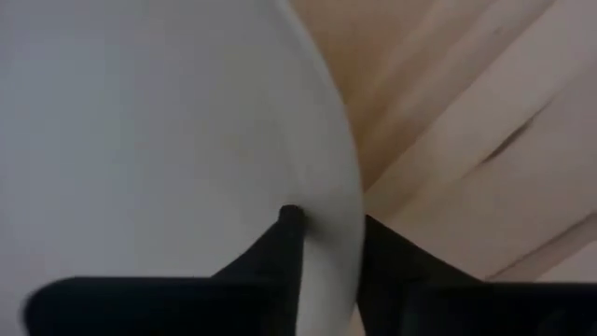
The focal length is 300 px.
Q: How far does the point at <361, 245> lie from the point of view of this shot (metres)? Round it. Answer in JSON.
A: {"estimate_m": 0.08}
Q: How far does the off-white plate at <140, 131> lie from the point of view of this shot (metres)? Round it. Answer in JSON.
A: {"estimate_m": 0.11}
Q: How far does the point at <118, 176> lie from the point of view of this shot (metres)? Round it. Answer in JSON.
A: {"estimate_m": 0.12}
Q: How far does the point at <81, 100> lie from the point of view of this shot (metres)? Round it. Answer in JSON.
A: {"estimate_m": 0.11}
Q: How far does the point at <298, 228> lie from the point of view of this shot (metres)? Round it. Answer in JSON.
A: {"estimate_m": 0.08}
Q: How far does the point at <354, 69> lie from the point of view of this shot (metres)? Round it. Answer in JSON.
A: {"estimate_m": 0.09}
